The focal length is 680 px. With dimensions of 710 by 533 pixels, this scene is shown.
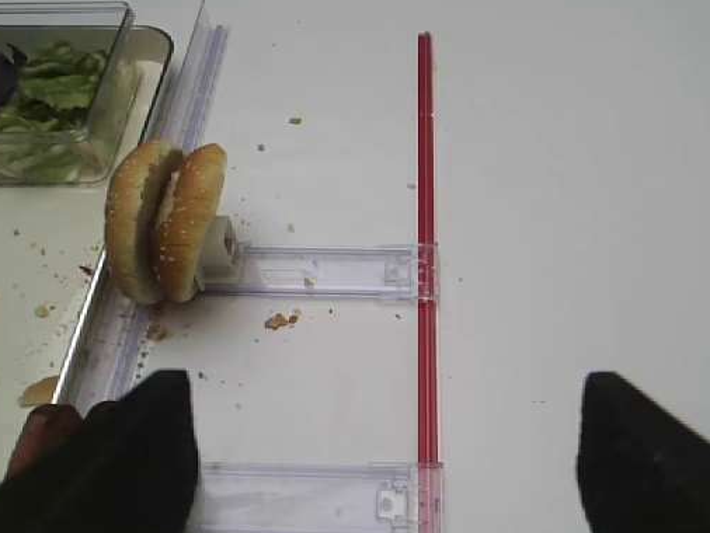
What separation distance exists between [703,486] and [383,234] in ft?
1.15

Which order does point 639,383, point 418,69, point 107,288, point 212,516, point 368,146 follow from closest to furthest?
point 212,516, point 639,383, point 107,288, point 368,146, point 418,69

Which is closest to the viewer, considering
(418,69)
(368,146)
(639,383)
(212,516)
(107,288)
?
(212,516)

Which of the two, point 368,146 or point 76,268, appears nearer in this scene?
point 76,268

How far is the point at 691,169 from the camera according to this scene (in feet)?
1.48

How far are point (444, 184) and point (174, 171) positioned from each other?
0.18 metres

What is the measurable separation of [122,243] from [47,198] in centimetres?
14.6

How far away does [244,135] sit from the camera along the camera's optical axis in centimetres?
48.3

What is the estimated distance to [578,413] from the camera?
357 mm

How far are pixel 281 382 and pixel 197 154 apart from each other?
12.9cm

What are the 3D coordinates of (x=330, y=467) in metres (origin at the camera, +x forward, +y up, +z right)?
(0.347, -0.100, -0.012)

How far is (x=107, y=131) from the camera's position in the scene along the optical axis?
1.515ft

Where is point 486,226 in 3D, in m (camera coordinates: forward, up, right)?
(0.429, 0.025, 0.083)

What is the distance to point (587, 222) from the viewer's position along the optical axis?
0.43 meters

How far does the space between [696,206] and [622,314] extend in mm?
103

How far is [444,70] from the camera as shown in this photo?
0.52m

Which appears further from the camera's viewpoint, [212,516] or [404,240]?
[404,240]

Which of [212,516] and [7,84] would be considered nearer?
[212,516]

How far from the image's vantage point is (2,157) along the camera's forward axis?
17.63 inches

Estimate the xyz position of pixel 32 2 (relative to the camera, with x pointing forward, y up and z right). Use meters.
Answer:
(0.569, 0.217, -0.263)

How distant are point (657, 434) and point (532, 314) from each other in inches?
12.00

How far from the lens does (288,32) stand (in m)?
0.55

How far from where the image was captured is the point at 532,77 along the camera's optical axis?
0.51 metres
